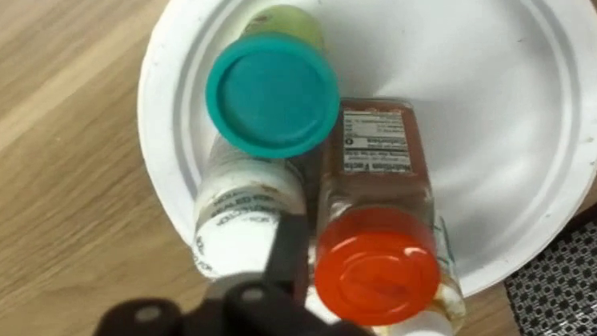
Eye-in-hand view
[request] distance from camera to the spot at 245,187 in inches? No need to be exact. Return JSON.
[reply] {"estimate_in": 9}
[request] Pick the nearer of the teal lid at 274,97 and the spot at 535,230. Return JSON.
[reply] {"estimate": "teal lid at 274,97"}
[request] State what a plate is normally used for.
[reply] A plate is normally used for holding and serving food.
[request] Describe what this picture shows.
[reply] A top-down view shows several capped containers, including ones with teal and red lids, grouped on a white plate on a wood-grain surface, with a dark gripper at the bottom edge.
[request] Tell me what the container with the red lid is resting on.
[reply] The container with the red lid is resting on a white plate.
